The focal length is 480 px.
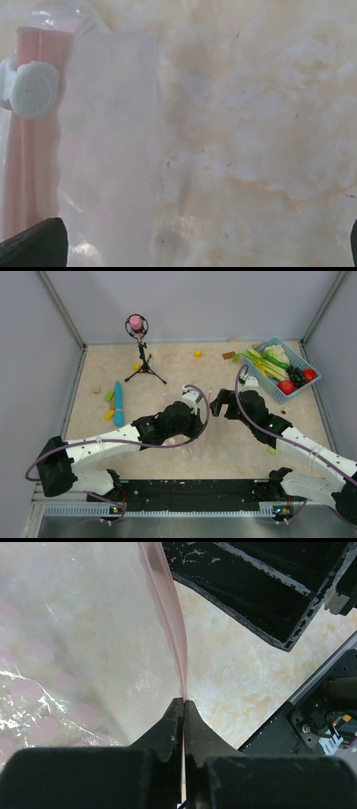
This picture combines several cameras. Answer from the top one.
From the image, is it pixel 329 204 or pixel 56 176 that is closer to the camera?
pixel 329 204

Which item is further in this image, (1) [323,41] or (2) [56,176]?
(2) [56,176]

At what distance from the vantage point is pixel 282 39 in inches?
12.64

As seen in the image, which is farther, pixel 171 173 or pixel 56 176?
pixel 56 176

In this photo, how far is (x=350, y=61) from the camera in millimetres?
295

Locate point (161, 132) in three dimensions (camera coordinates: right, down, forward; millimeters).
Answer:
(-11, 0, 352)

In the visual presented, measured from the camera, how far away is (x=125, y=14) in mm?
391

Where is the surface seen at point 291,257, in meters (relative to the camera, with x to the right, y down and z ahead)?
(0.070, 0.077, 0.287)

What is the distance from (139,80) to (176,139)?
0.191 ft

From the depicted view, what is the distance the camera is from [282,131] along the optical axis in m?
0.31

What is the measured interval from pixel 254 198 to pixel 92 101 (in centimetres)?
15.8

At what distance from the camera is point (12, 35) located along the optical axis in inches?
17.66

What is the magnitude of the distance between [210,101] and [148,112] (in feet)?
0.17

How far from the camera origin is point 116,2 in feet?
1.31

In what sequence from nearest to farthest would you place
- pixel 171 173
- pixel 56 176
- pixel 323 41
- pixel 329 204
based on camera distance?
1. pixel 329 204
2. pixel 323 41
3. pixel 171 173
4. pixel 56 176

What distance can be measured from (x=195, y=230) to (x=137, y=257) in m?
0.05

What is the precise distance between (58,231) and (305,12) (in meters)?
0.24

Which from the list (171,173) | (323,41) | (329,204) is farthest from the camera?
(171,173)

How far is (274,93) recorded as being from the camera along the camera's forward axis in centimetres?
31.5

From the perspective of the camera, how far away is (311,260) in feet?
0.92

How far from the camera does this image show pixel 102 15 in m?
0.40

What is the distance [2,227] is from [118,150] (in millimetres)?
124

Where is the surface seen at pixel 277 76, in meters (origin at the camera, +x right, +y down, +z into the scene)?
(0.066, -0.038, 0.317)
